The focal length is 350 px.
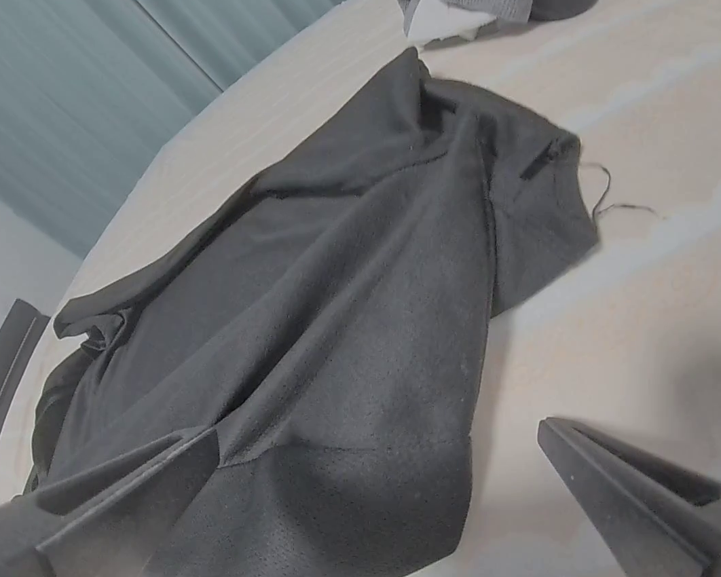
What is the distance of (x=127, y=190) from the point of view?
1659 mm

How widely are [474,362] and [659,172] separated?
0.332 feet

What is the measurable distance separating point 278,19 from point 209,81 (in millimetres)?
398

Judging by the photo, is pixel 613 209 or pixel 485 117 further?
pixel 485 117

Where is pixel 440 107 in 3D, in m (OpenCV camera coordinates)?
(0.045, -0.102, 0.180)

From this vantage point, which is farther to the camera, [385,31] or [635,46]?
[385,31]

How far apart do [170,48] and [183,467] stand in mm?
1649

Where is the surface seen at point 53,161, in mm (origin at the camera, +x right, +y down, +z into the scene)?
(-1671, -642, 1458)

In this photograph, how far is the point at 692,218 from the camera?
8.8 centimetres

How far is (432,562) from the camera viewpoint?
0.088 m

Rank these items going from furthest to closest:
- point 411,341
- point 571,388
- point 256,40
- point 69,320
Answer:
point 256,40 > point 69,320 > point 411,341 > point 571,388

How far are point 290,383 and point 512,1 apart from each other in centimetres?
26.8

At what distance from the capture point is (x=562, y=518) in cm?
7.6

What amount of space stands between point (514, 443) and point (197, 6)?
1613 mm

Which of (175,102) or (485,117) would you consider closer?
(485,117)

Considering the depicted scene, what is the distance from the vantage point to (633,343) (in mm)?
86

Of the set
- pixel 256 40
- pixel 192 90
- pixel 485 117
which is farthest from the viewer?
pixel 192 90

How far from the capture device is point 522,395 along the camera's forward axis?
0.326 ft

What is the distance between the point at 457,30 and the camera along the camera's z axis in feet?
0.738

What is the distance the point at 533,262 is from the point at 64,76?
1.981 meters

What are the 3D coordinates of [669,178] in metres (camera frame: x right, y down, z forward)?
(0.114, -0.038, 0.099)

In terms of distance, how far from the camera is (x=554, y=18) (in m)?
0.189

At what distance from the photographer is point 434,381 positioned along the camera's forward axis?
0.358 feet
